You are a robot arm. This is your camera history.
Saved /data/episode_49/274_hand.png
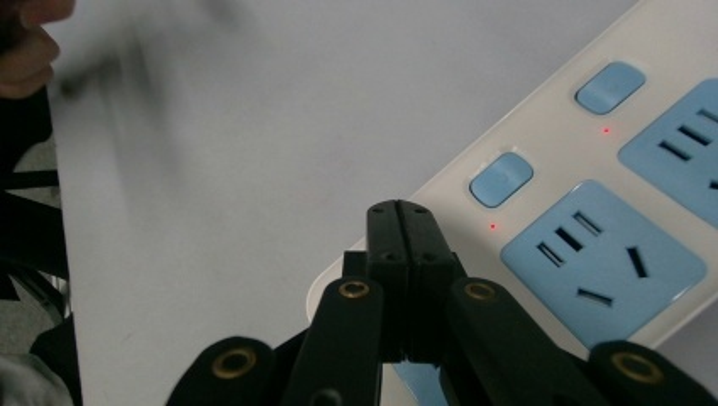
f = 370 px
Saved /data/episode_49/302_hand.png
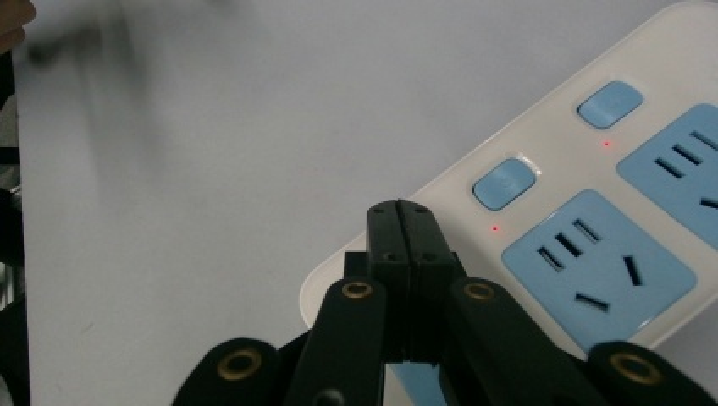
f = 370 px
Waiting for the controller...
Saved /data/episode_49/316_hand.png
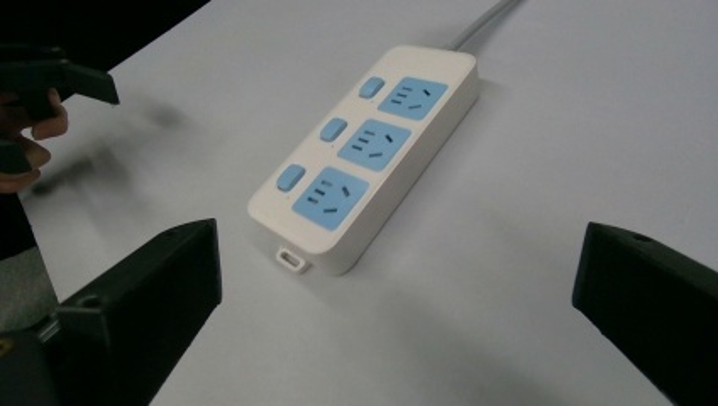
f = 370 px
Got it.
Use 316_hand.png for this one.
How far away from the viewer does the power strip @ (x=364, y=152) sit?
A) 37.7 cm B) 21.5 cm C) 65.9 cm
B)
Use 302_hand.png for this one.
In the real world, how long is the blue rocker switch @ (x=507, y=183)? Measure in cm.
1.8 cm.
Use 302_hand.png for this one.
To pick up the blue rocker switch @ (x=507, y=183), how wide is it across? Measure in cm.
1.0 cm.
